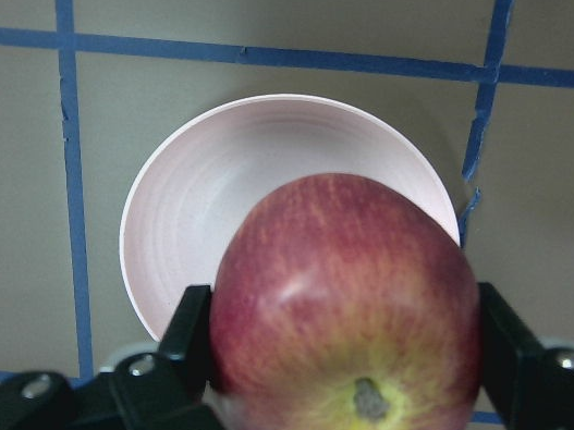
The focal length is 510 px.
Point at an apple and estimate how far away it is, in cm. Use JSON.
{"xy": [346, 331], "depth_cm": 10.8}
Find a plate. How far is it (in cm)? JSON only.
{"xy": [196, 189], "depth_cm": 30.3}
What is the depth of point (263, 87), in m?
0.292
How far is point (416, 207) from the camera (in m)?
0.141
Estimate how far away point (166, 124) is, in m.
0.301
